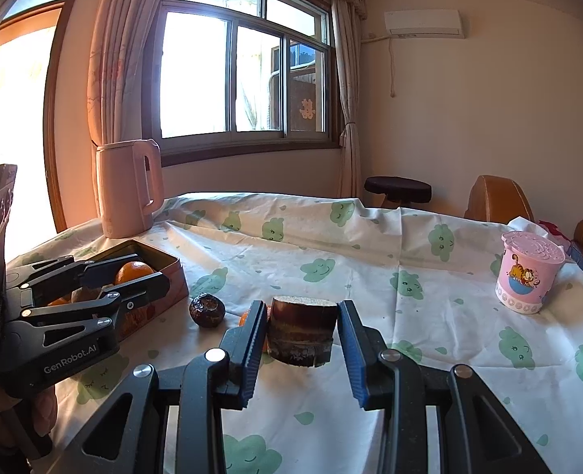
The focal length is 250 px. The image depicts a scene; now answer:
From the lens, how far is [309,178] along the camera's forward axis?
6.870ft

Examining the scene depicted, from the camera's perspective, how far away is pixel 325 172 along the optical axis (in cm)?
223.3

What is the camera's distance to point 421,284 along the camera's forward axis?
0.293 metres

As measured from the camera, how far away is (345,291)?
28.7 cm

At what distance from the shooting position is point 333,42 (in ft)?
6.100

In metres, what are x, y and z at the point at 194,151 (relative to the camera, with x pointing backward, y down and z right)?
(-1.288, -0.486, -0.557)

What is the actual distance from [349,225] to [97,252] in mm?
499

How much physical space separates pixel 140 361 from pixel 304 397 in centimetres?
15.4

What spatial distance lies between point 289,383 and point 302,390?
12 millimetres

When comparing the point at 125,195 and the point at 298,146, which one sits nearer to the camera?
the point at 125,195

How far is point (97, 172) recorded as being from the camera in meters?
0.430

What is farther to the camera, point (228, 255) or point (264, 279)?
point (228, 255)

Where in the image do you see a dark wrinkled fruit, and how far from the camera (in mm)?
(207, 310), 230 mm

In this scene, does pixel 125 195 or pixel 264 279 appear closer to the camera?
pixel 264 279

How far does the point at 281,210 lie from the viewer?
456mm

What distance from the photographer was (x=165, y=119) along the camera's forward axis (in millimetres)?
1166

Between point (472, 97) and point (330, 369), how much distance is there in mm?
2501

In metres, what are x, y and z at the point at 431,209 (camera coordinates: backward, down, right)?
(-2.158, -0.277, 1.362)
